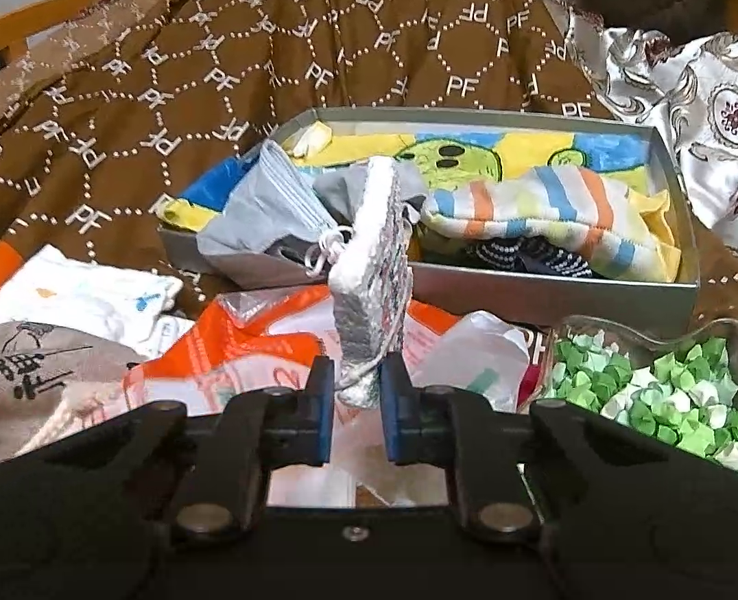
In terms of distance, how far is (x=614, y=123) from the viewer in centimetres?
41.4

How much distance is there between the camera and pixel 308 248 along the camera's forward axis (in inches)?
11.12

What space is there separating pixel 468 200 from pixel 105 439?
0.24 metres

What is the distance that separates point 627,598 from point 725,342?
22.5 cm

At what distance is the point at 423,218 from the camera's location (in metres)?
0.28

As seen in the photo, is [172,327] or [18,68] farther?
[18,68]

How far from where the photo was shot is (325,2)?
1.908ft

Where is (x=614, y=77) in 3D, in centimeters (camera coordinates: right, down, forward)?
(31.1, -27.6, 54.6)

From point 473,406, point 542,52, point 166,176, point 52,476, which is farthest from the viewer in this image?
point 542,52

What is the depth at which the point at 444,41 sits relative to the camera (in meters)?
0.54

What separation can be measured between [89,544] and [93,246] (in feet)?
1.19

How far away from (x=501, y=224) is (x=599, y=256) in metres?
0.06

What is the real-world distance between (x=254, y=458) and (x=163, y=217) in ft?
1.07

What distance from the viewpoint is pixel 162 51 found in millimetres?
510

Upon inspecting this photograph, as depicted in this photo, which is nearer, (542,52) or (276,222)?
(276,222)

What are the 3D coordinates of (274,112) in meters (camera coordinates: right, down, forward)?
(-0.101, -0.197, 0.509)

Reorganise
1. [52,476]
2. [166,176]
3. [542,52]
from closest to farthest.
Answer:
[52,476], [166,176], [542,52]

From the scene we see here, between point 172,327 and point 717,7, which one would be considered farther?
point 717,7

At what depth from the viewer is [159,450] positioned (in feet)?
0.25

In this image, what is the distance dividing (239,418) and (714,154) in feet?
1.62

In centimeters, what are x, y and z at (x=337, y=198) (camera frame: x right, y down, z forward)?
(-1.9, -6.1, 30.3)

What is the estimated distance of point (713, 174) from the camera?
0.37m

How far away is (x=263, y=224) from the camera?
300 mm
